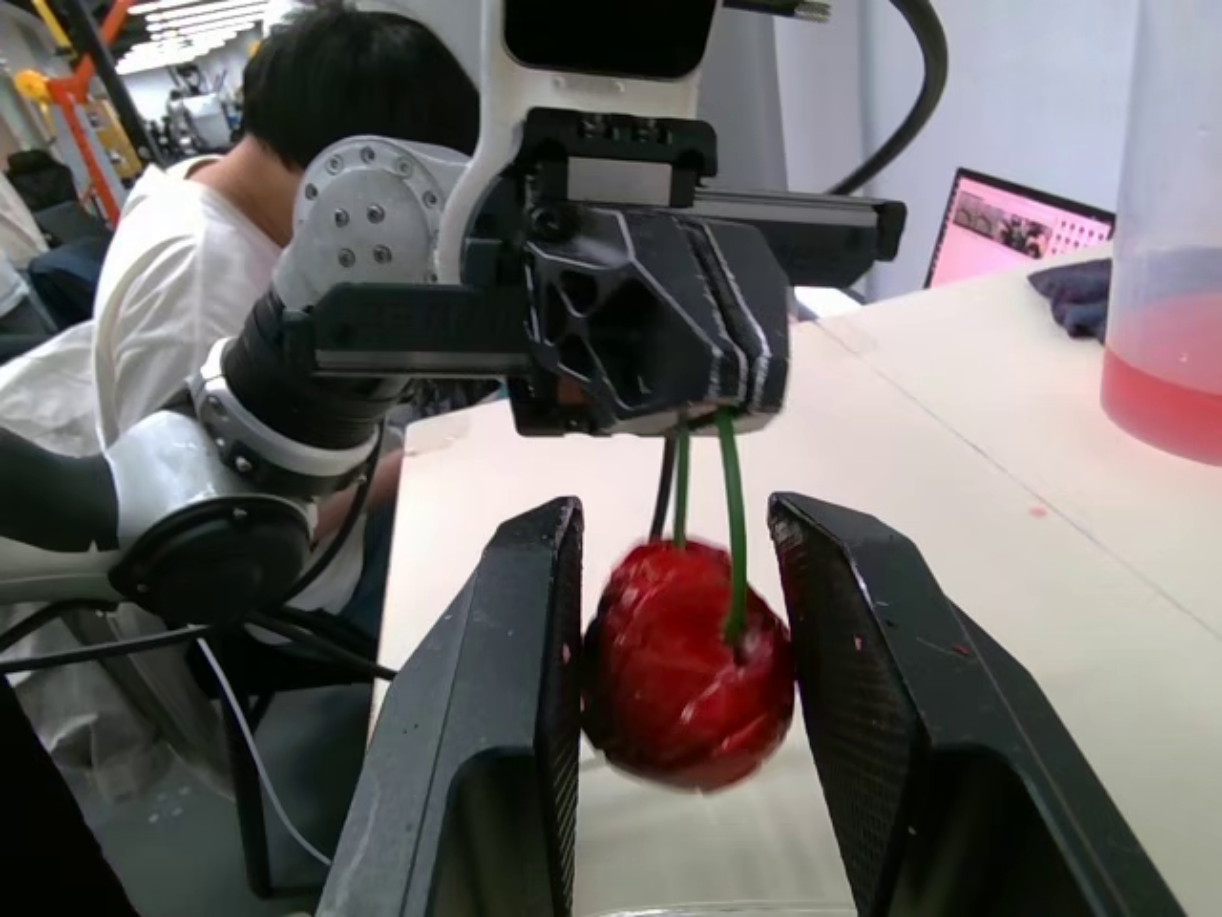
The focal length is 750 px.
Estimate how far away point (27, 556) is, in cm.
24.8
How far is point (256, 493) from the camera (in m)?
0.274
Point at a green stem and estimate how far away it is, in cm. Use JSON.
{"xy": [736, 621], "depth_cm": 8.5}
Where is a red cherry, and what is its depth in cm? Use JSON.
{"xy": [690, 711], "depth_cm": 8.1}
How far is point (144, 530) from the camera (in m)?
0.260
